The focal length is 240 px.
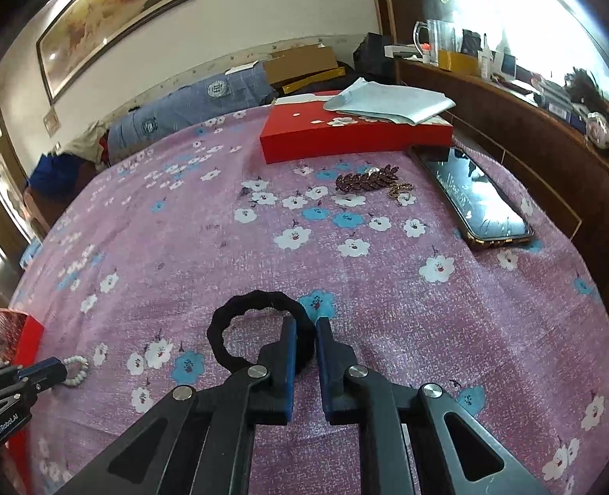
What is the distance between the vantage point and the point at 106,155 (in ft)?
4.555

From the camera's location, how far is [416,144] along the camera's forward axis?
0.247 meters

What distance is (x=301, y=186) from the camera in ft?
0.748

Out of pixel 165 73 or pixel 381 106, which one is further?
pixel 165 73

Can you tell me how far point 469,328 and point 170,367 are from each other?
0.181 metres

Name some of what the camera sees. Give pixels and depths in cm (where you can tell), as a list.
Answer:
- phone (472, 193): 17.9 cm
- closed red box (354, 126): 24.2 cm
- black wavy hair tie (247, 331)
- dark leaf-shaped hair clip (365, 180): 21.2 cm

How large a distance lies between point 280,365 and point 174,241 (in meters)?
0.177

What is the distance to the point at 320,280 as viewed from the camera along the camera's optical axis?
15.2cm

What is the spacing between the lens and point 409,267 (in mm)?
147

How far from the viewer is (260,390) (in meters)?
0.069

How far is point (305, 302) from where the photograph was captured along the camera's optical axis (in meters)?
0.142

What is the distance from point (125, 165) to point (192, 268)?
507 mm

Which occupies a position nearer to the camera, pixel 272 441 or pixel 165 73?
pixel 272 441

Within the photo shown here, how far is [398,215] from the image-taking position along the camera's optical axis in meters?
0.182

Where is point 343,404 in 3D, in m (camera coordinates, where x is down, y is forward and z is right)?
(0.049, 0.064, 0.013)

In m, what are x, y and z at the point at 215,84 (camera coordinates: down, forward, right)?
(-1.020, 1.185, -0.545)

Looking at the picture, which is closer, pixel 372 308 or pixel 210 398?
pixel 210 398

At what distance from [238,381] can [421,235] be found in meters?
0.154
